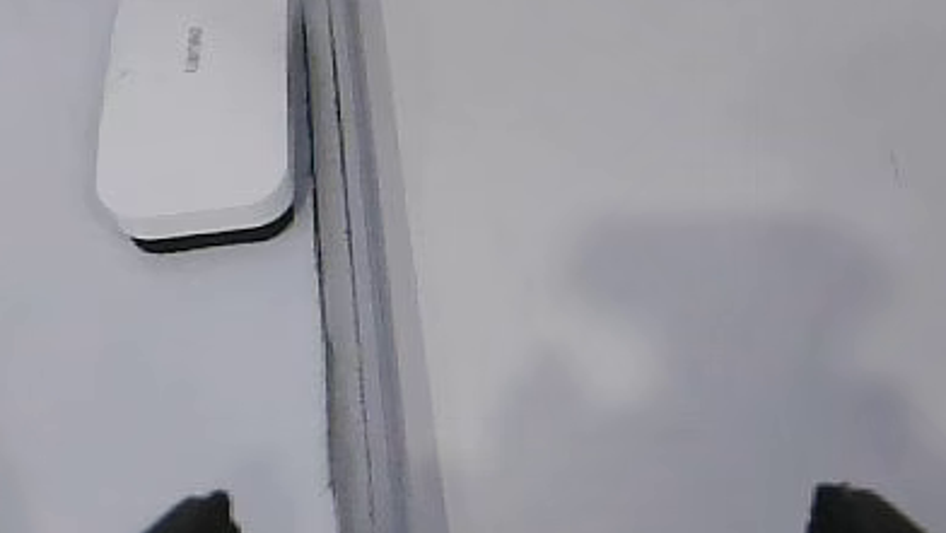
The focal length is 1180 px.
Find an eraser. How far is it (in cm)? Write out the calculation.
Location: (199, 104)
Edges: (103, 102), (284, 100)
Size in the image = √((284 − 103)² + (102 − 100)²) = 181 px
Actual size ≈ 6.0 cm
Depth = focal length × actual size ÷ size in the image = 1180 × 6.0 ÷ 181 = 39.1 cm
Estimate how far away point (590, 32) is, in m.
0.451
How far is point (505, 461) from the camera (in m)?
0.342
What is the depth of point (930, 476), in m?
0.334
